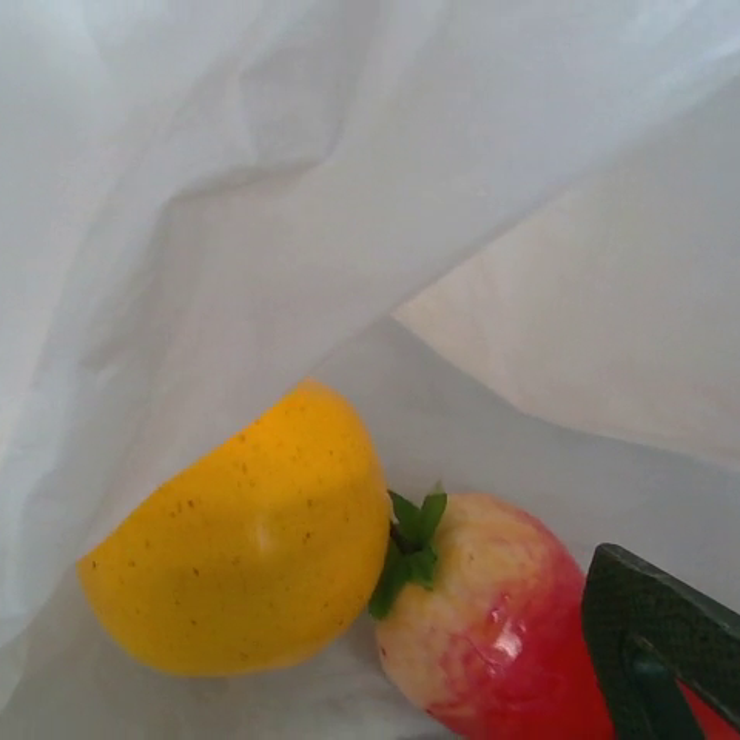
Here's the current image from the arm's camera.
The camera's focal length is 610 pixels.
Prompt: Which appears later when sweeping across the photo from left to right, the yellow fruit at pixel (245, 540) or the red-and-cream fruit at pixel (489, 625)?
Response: The red-and-cream fruit

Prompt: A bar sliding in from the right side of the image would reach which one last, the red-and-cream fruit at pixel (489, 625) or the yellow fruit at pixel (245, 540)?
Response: The yellow fruit

